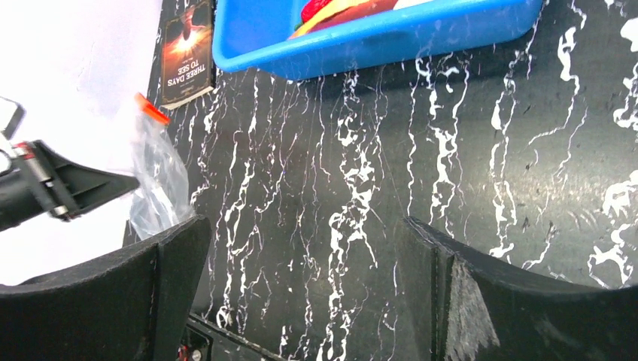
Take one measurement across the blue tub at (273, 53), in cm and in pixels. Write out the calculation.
Real size: about 35.6 cm
Opposite edges: (214, 39), (511, 39)
Apparent size = 511 - 214 = 297 px
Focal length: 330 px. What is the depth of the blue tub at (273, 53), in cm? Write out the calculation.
Depth = focal length * real size / apparent size = 330 * 35.6 / 297 = 39.6 cm
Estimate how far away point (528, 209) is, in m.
0.32
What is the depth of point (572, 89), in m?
0.31
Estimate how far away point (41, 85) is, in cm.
64.8
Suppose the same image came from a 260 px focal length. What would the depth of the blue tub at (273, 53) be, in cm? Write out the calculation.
Depth = focal length * real size / apparent size = 260 * 35.6 / 297 = 31.2 cm
